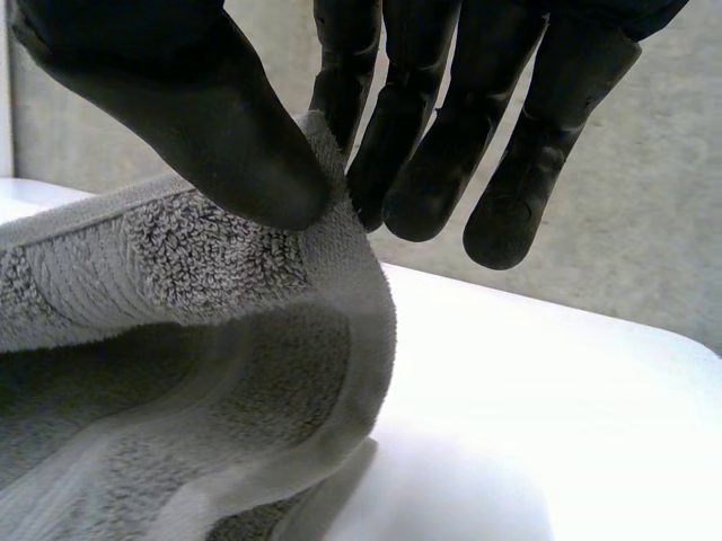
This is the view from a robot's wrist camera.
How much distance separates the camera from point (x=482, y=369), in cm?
about 38.8 cm
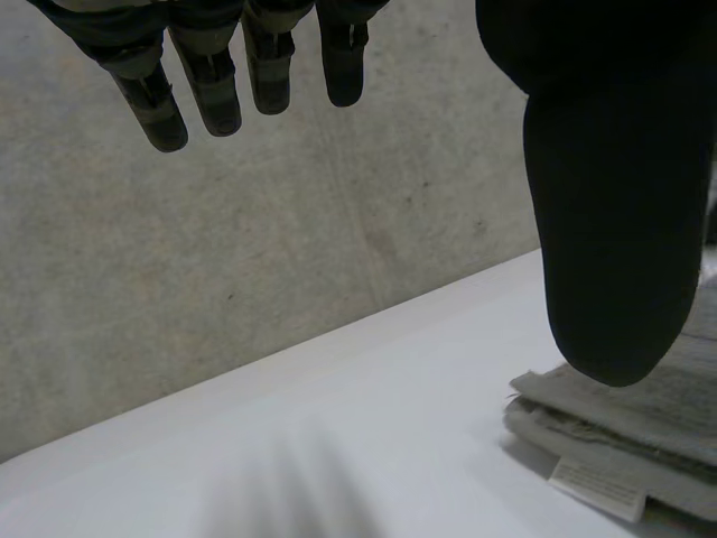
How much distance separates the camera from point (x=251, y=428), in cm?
about 41.0 cm
